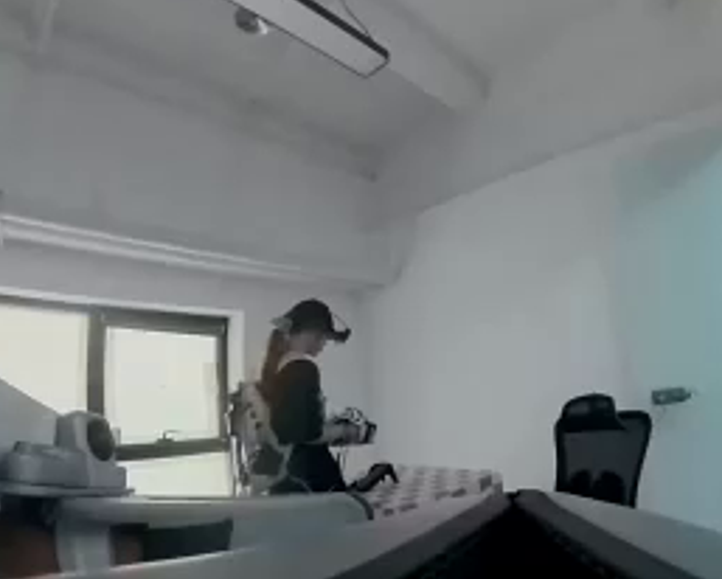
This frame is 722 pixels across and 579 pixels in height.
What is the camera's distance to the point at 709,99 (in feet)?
5.36

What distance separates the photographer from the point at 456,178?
3117 millimetres

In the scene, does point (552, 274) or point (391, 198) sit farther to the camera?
point (391, 198)

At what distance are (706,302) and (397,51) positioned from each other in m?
2.36

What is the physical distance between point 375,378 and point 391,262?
953 millimetres

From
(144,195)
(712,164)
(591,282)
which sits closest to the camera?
(712,164)

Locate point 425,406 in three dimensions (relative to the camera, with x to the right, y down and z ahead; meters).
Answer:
(0.436, 0.846, 3.028)

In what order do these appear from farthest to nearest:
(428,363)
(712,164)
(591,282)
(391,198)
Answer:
(391,198)
(428,363)
(591,282)
(712,164)

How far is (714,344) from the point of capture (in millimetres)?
1504

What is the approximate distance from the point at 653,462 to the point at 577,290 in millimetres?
1038

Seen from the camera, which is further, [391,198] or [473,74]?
[391,198]

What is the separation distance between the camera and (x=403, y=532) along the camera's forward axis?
0.296 feet

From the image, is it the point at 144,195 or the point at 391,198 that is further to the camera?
the point at 391,198

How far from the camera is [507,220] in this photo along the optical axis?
2668 millimetres

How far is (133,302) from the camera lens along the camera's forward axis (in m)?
2.95

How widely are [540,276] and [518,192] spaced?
626 millimetres

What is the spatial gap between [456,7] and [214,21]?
4.978 ft

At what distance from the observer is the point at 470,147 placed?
3051mm

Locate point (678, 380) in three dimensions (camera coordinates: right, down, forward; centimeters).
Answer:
(149.3, 46.7, 162.7)

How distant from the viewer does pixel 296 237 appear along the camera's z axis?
3.33m

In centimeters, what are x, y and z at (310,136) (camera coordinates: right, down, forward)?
(-45.9, -125.6, 357.8)

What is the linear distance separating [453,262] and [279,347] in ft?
4.89

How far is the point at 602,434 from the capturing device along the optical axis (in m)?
1.65
